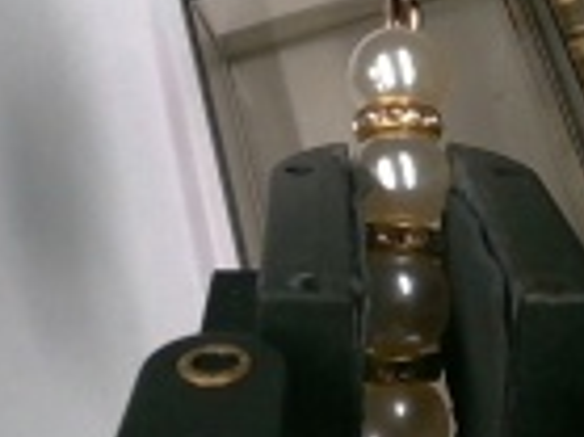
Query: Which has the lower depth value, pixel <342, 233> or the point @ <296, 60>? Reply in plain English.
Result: Looking at pixel <342, 233> and the point @ <296, 60>, the camera sits closer to pixel <342, 233>.
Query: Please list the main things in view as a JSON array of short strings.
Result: ["pearl-like beads", "gold-coloured spacer bands", "dark gripper jaws", "dark part with a brassy ring", "white surface", "beige surface with dark edges"]
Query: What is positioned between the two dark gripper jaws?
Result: A column of pearl-like beads
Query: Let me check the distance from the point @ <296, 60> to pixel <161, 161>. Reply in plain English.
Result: The 3D distance between the point @ <296, 60> and pixel <161, 161> comes to 0.036 m.
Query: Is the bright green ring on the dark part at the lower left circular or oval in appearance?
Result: The ring on that dark part is gold-coloured or brassy rather than bright green, and it appears oval.
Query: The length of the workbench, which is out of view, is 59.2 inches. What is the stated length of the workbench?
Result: 59.2 inches
